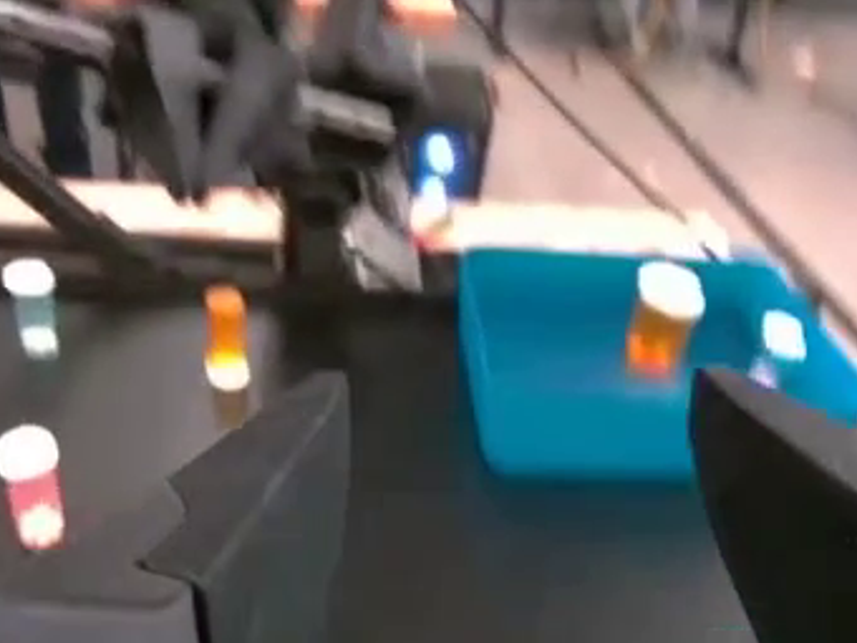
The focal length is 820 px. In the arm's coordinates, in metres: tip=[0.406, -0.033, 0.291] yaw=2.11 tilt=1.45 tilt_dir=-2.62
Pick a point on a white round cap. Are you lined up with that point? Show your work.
White round cap: at (23, 450)
Spot straight below the gripper: below the picture
Error right in the picture ≈ -0.199 m
Error up in the picture ≈ 0.228 m
Picture right, in the arm's axes = (cos(yaw), sin(yaw)) = (cos(2.11), sin(2.11)) = (-0.513, 0.858)
Picture up, in the arm's axes = (-sin(yaw), cos(yaw)) = (-0.858, -0.513)
Move = error right × picture right + error up × picture up = -0.199 × (-0.513, 0.858) + 0.228 × (-0.858, -0.513) = (-0.094, -0.288) m
Goal = tip + move = (0.406, -0.033) + (-0.094, -0.288) = (0.312, -0.321) m
Distance to move = √((-0.094)² + (-0.288)²) = 0.303 m
Lined up (within 0.02 m)? 0.303 ≥ 0.02, so no
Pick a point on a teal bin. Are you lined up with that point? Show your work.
Teal bin: at (578, 419)
Spot straight below the gripper: below the picture
Error right in the picture ≈ 0.090 m
Error up in the picture ≈ 0.304 m
Picture right, in the arm's axes = (cos(yaw), sin(yaw)) = (cos(2.11), sin(2.11)) = (-0.513, 0.858)
Picture up, in the arm's axes = (-sin(yaw), cos(yaw)) = (-0.858, -0.513)
Move = error right × picture right + error up × picture up = 0.090 × (-0.513, 0.858) + 0.304 × (-0.858, -0.513) = (-0.307, -0.079) m
Goal = tip + move = (0.406, -0.033) + (-0.307, -0.079) = (0.099, -0.112) m
Distance to move = √((-0.307)² + (-0.079)²) = 0.317 m
Lined up (within 0.02 m)? 0.317 ≥ 0.02, so no
